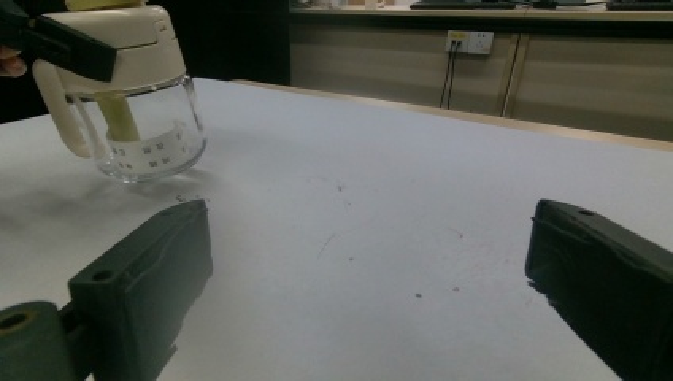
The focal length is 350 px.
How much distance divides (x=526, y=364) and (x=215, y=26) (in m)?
1.154

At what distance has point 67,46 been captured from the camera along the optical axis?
19.6 centimetres

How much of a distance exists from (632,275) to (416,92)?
1.573 metres

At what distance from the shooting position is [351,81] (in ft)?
5.417

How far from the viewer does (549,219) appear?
78 mm

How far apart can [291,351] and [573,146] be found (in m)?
0.352

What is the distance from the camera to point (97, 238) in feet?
0.767

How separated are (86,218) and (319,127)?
251 mm

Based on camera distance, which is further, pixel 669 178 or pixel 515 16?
pixel 515 16

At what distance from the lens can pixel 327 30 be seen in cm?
158.2

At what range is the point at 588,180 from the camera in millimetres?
295

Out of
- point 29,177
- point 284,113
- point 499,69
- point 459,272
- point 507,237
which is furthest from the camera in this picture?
point 499,69

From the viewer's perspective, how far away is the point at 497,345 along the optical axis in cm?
15.8

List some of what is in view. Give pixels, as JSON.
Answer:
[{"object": "small glass pitcher", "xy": [151, 135]}]

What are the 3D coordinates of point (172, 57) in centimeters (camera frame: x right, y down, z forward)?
(-11.3, -9.1, 23.6)

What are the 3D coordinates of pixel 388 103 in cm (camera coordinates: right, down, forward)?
(8.7, -14.2, 57.2)

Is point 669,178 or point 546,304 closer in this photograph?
point 546,304

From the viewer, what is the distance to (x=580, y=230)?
2.78 inches
